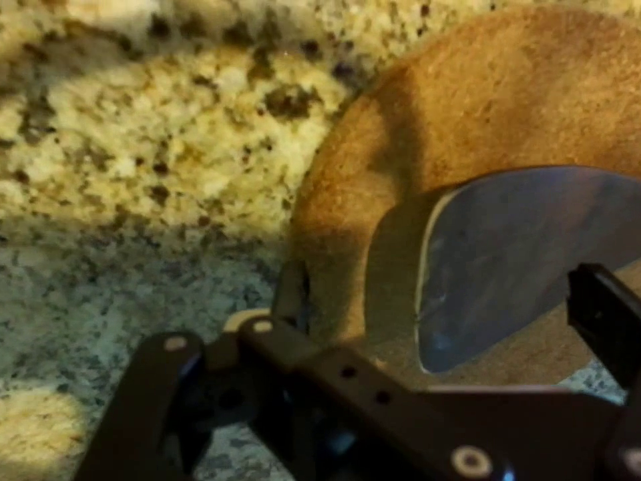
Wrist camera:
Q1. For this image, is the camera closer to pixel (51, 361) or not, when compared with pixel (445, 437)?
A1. No.

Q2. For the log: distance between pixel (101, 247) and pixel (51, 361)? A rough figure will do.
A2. 48 millimetres.

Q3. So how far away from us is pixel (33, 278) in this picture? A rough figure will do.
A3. 163 millimetres.

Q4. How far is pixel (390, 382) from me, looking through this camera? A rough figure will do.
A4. 88 millimetres.

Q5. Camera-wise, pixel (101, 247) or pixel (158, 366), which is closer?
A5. Pixel (158, 366).

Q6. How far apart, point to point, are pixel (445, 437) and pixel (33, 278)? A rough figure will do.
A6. 144 millimetres.

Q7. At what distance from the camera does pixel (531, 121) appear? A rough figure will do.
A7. 167 millimetres.

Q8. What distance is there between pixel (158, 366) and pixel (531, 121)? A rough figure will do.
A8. 142 millimetres.

